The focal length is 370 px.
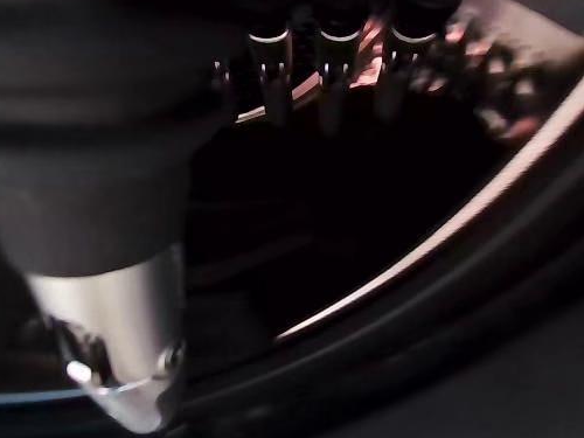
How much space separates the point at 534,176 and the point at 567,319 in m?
0.05

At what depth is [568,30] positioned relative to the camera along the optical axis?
102 mm

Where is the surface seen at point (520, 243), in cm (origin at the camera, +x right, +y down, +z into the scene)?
(6.8, 0.7, 11.2)

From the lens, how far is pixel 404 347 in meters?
0.13

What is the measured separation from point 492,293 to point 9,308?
0.551 feet

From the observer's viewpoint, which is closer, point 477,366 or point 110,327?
point 110,327

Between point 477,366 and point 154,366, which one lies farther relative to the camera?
point 477,366

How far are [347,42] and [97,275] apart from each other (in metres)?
0.09

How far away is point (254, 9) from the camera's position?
0.07 metres

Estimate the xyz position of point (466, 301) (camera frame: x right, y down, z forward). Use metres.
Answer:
(0.057, 0.027, 0.123)

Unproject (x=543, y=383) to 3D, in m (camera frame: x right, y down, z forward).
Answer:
(0.077, 0.051, 0.116)

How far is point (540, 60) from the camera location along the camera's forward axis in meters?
0.11

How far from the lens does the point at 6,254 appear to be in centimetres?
6.4

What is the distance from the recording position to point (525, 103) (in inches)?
4.48

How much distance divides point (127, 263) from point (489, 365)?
116 mm

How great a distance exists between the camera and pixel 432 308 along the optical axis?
0.403ft

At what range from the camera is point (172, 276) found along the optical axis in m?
0.08

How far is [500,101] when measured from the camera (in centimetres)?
11.9

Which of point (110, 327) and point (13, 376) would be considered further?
point (13, 376)
